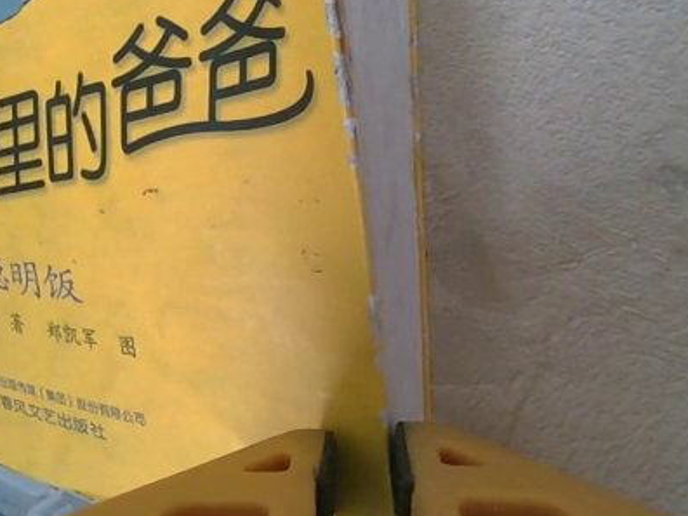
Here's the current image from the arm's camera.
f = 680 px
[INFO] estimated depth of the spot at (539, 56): 77 millimetres.
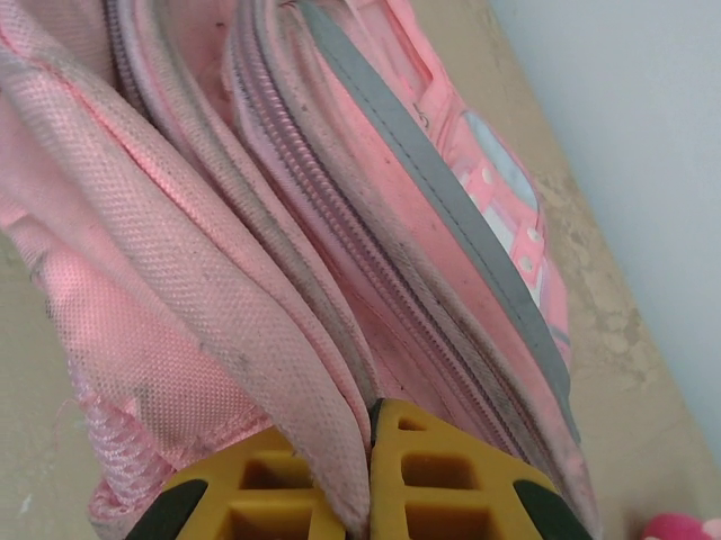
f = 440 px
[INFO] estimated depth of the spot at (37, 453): 237 millimetres.
